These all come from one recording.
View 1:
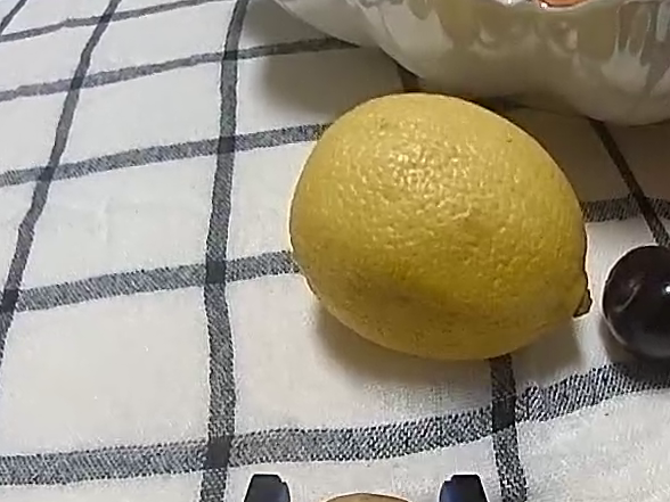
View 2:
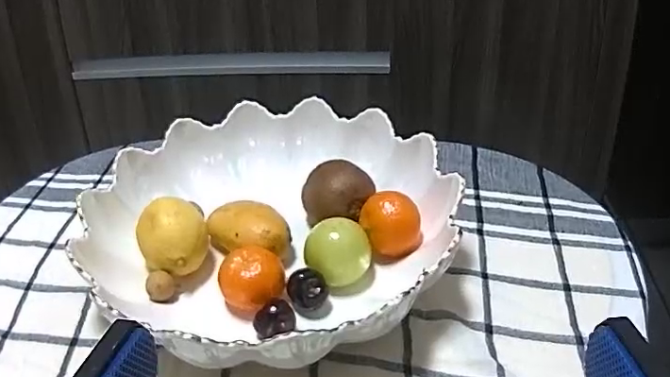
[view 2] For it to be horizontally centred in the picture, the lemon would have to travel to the right.
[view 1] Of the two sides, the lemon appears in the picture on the right.
